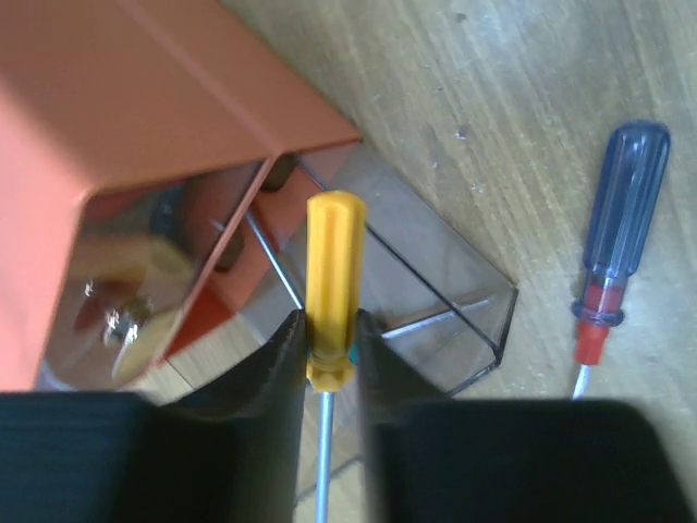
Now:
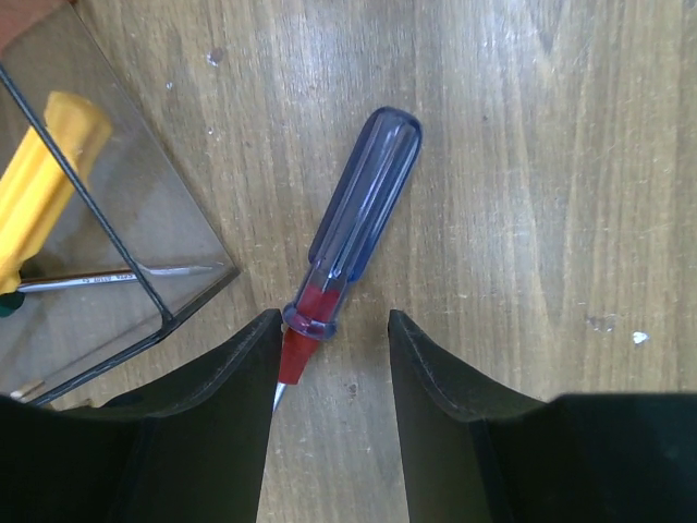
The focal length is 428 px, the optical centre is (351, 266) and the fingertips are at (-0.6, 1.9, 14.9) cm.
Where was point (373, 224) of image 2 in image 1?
[639, 224]
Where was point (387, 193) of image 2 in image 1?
[646, 194]
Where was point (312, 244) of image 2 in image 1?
[583, 251]
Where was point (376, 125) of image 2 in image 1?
[620, 143]
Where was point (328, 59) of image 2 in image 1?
[555, 98]
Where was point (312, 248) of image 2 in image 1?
[584, 255]
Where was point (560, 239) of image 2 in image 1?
out of view
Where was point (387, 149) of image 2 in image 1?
[636, 159]
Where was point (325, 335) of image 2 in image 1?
[615, 321]
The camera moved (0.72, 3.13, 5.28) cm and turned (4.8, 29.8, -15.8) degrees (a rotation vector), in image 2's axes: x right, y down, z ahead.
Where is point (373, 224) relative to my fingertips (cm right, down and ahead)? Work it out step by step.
Match in image 1: (639, 224)
Lens distortion: small
Without the rotation = (639, 224) rotated by (-4.8, -29.8, 15.8) degrees = (380, 303)
Disparity in y = 303 - 224 = 79 px
Pixels from centre = 303 - 266 = 37 px
Depth = (focal length · move down - pixels from centre · move ahead) / disparity = (428 · 3.13 - 37 · 5.28) / 79 = (1339.64 - 195.36) / 79 = 1144.28 / 79 = 14.5 cm
Right of the camera = (x - centre x) · depth / focal length = (373 - 351) · 14.5 / 428 = 0.7 cm
Down from the camera = (y - centre y) · depth / focal length = (224 - 266) · 14.5 / 428 = -1.4 cm
From the fingertips = (right, down, depth) - fingertips = (0.7, -1.4, 14.5) - (-0.6, 1.9, 14.9) = (1.3, -3.3, -0.4) cm
Between the fingers? no
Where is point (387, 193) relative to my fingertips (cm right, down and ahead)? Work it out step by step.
Match in image 1: (646, 194)
Lens distortion: small
Without the rotation = (646, 194) rotated by (-4.8, -29.8, 15.8) degrees = (390, 281)
Disparity in y = 281 - 193 = 88 px
Pixels from centre = 281 - 266 = 15 px
Depth = (focal length · move down - pixels from centre · move ahead) / disparity = (428 · 3.13 - 15 · 5.28) / 88 = (1339.64 - 79.2) / 88 = 1260.44 / 88 = 14.3 cm
Right of the camera = (x - centre x) · depth / focal length = (387 - 351) · 14.3 / 428 = 1.2 cm
Down from the camera = (y - centre y) · depth / focal length = (193 - 266) · 14.3 / 428 = -2.4 cm
From the fingertips = (right, down, depth) - fingertips = (1.2, -2.4, 14.3) - (-0.6, 1.9, 14.9) = (1.8, -4.3, -0.6) cm
Between the fingers? no
